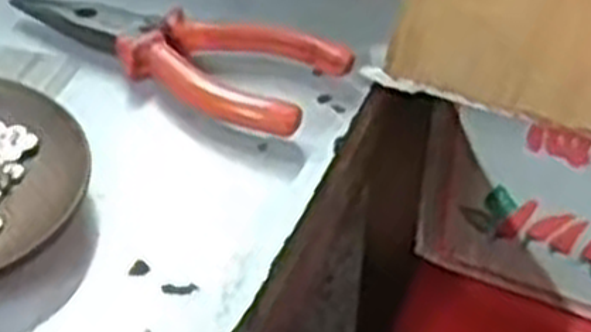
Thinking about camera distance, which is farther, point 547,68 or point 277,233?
point 547,68

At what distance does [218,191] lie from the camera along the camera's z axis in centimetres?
40.4

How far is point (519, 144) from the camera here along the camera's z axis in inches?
19.48

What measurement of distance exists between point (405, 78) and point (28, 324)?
0.580ft

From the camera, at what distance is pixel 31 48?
46.7 centimetres

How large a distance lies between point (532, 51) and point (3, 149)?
0.193m

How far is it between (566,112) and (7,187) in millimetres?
201

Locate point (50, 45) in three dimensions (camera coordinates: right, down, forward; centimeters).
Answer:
(-10.2, -5.0, 46.7)

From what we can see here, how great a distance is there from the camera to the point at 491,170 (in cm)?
51.0

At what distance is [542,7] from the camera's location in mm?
419

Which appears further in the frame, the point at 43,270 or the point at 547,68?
the point at 547,68

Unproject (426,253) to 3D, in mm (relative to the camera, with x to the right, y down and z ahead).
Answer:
(65, 44, 573)

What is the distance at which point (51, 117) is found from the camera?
0.403 m

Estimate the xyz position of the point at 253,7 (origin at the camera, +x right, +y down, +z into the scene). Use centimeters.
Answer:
(-1.9, -7.2, 51.6)

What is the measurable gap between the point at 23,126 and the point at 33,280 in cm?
6.9

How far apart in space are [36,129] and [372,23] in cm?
17.2

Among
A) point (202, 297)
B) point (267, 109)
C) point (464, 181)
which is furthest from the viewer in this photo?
point (464, 181)

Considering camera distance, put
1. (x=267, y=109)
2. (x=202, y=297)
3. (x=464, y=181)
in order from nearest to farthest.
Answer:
(x=202, y=297), (x=267, y=109), (x=464, y=181)

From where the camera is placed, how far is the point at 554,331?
553 millimetres

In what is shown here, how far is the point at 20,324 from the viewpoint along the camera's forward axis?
0.344 meters

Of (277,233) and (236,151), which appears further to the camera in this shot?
(236,151)

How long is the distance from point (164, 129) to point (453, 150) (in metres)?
0.145

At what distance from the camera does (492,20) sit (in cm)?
42.4
